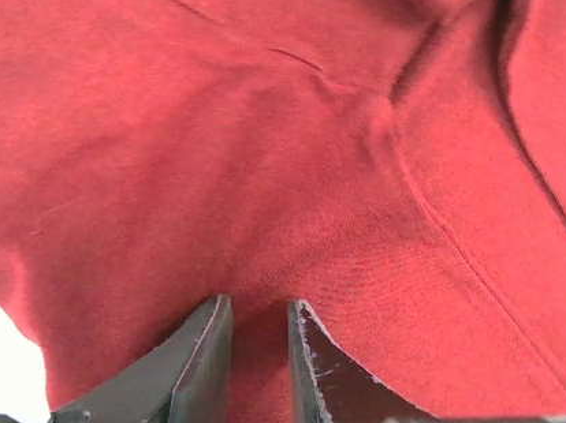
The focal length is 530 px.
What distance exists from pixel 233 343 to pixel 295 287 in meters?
0.023

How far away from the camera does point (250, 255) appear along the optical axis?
0.147 metres

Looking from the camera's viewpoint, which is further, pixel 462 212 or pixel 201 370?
pixel 462 212

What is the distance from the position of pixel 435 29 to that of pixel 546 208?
0.221 ft

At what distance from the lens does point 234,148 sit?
147 millimetres

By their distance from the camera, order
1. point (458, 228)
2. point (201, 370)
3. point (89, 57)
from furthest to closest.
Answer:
point (458, 228) → point (89, 57) → point (201, 370)

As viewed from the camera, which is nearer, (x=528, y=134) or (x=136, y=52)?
(x=136, y=52)

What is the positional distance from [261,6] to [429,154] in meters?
0.063

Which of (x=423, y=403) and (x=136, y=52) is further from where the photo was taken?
(x=423, y=403)

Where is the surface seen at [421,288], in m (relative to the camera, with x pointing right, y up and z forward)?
(0.041, -0.023, 0.156)

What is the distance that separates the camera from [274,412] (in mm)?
151

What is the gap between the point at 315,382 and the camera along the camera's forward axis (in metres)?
0.087

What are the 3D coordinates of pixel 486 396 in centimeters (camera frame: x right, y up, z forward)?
(6.3, -5.8, 16.4)

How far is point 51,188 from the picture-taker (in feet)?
0.444

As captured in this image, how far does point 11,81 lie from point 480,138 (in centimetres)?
13.1

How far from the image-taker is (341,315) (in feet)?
0.502

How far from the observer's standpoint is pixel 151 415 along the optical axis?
7.1 cm

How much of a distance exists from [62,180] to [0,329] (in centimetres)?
4.3

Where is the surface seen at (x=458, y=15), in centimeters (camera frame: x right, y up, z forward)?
(5.0, 5.5, 15.0)

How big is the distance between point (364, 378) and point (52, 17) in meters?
0.114

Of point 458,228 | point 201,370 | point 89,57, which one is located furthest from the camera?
point 458,228

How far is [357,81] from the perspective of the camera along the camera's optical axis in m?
0.149

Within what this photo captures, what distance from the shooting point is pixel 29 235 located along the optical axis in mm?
135
